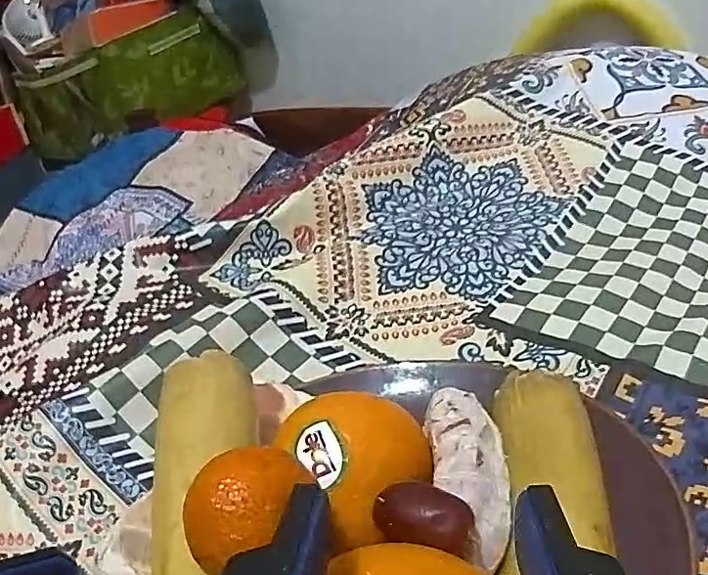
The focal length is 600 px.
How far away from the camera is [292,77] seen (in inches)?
64.88

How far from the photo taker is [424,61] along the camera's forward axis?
56.02 inches

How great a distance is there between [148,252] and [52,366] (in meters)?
0.10

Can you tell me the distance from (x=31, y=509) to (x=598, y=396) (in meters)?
0.26

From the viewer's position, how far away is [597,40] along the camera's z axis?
1.16 meters

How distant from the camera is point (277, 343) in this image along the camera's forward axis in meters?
0.30

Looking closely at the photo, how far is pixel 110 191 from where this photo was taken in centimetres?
93.1

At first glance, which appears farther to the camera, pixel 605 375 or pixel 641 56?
pixel 641 56

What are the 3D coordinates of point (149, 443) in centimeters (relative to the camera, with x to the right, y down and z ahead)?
(-9.5, 6.9, 26.1)

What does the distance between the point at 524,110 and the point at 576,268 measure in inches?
6.36

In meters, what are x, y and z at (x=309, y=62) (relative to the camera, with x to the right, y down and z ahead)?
(-0.131, -0.622, 1.590)

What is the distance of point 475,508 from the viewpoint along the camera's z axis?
0.16 meters

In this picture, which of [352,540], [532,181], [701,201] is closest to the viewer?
[352,540]

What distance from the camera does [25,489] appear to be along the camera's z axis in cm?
23.2

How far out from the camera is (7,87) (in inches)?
63.21

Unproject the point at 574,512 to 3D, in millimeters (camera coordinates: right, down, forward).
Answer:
(64, 66, 161)

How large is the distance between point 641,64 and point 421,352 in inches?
12.84

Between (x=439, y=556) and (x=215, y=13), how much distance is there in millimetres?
1624

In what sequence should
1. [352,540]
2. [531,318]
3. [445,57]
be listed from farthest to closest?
[445,57] > [531,318] > [352,540]

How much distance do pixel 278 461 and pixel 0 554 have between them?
0.565 feet

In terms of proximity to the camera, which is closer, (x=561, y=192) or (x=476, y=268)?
(x=476, y=268)

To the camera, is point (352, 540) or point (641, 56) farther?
point (641, 56)

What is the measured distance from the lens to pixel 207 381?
19.5cm
